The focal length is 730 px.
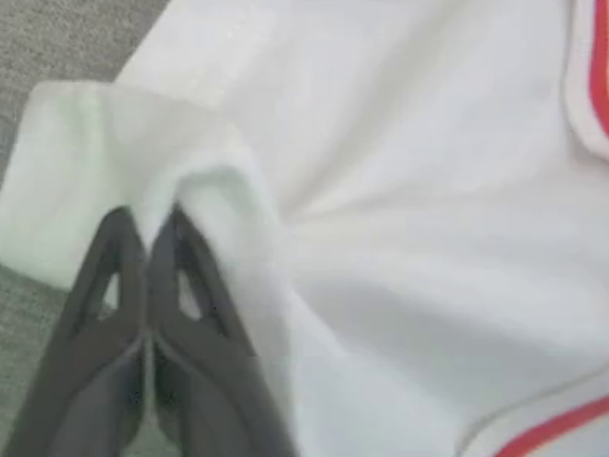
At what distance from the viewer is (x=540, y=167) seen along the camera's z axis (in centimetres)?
15.2

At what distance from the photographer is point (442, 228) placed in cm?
13.9

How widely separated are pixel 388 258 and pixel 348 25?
0.045 m

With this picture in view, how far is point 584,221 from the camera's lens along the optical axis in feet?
0.492

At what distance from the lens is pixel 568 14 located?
0.157 m

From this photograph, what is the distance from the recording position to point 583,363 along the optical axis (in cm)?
14.6

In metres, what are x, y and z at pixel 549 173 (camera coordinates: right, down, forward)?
(0.045, -0.011, 0.152)

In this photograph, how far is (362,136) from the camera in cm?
13.9

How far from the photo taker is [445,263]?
0.136m

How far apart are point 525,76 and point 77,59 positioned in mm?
85

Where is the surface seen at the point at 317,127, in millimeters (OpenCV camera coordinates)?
(2, -19, 138)

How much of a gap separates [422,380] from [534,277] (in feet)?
0.089

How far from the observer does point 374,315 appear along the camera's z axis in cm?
13.2

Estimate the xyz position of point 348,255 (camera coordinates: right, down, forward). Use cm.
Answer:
(0.7, 0.4, 13.0)

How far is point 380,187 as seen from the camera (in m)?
0.138
